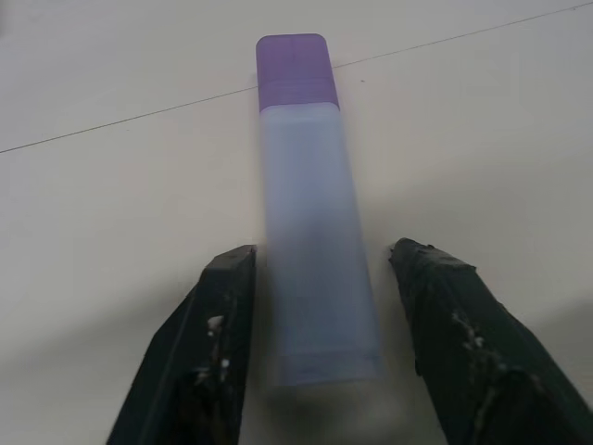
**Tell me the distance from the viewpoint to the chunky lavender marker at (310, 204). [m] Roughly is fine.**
0.10 metres.

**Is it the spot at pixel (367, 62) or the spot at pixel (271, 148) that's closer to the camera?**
The spot at pixel (271, 148).

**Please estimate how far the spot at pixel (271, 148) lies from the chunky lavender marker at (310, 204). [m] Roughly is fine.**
0.02 metres.

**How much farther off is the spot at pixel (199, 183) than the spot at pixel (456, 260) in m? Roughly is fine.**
0.04 metres.

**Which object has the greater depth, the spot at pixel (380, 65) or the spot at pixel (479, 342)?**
The spot at pixel (380, 65).

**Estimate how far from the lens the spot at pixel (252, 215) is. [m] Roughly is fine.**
0.12 metres.

